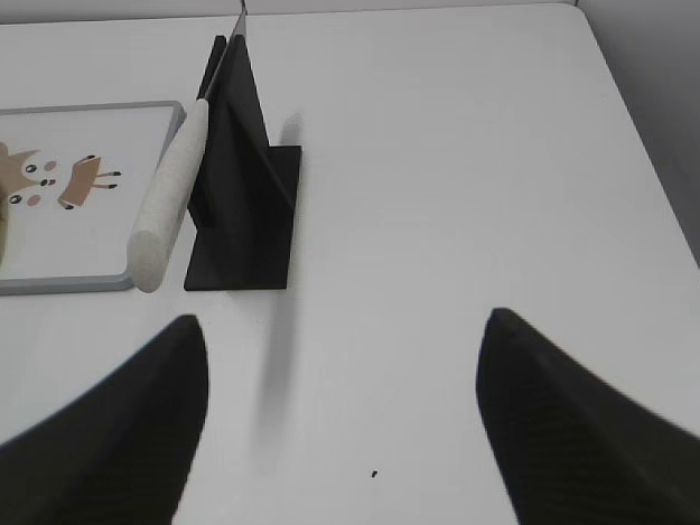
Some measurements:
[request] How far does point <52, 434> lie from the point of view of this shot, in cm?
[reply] approximately 7.6 centimeters
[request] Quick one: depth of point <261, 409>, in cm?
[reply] approximately 36.5 centimeters
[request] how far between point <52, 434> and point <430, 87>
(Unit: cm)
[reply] approximately 53.0 centimeters
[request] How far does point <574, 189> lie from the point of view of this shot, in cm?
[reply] approximately 46.1 centimeters
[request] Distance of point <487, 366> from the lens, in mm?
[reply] approximately 115 millimeters
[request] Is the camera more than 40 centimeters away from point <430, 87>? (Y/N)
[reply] Y
